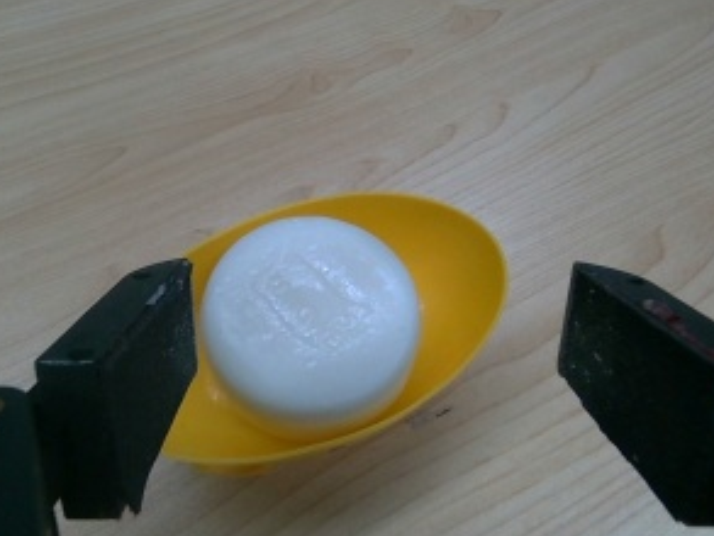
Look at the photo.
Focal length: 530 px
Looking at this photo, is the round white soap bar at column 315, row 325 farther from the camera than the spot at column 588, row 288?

yes

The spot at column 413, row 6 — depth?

315 mm

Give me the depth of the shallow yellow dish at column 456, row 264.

181 mm

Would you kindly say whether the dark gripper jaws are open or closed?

The gripper jaws are open, with a wide gap between them.

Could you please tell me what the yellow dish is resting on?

A light wood-grain surface.

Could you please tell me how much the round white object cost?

I'm sorry, but I can't tell its price from a photo.

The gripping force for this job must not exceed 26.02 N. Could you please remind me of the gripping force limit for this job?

26.02 N.

